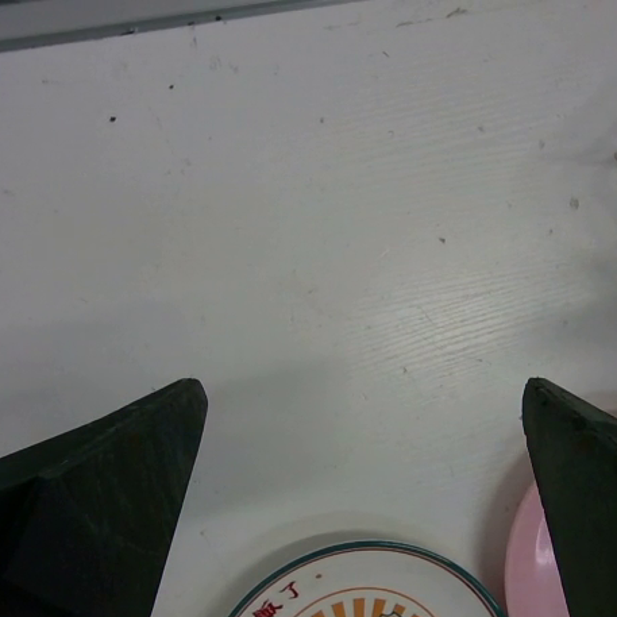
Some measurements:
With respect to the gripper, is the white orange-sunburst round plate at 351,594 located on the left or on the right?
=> left
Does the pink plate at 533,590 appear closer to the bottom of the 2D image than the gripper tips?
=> yes
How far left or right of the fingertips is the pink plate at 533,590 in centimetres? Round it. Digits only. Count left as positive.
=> -10
